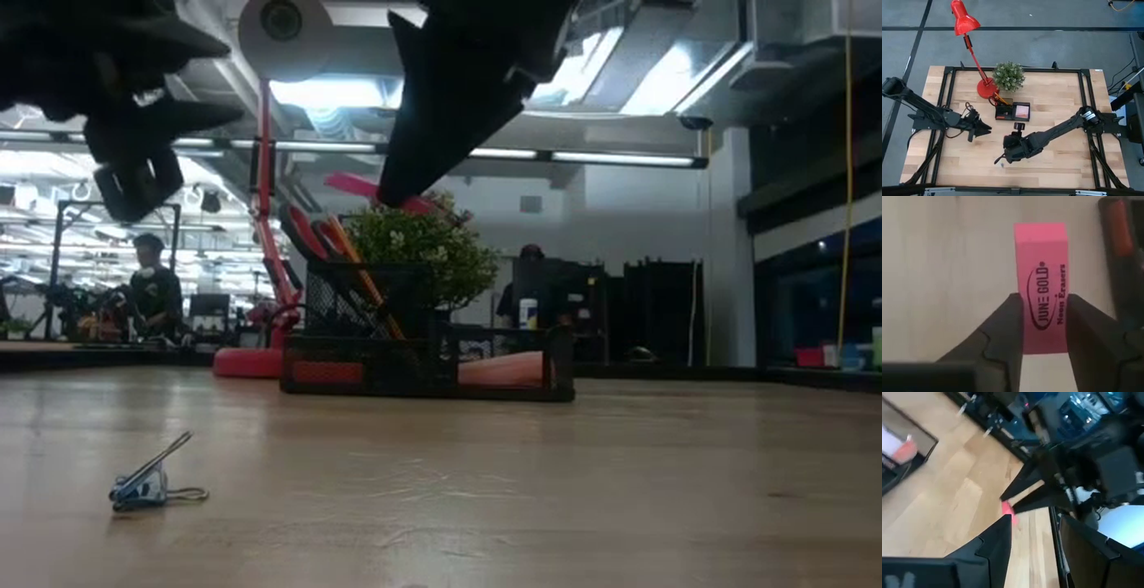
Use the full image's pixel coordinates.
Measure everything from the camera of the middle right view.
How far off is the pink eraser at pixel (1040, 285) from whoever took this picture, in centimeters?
10.2
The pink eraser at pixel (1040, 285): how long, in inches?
1.9
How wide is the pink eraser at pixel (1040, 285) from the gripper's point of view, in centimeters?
1.8
